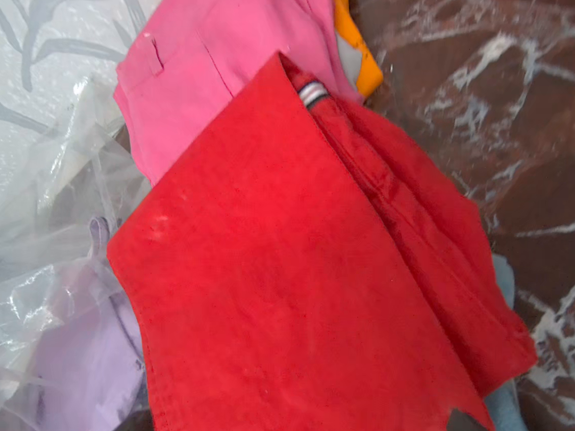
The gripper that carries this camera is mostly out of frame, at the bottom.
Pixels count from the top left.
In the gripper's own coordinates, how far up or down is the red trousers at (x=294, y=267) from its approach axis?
Down: 3.1 cm
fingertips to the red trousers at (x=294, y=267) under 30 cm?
Yes
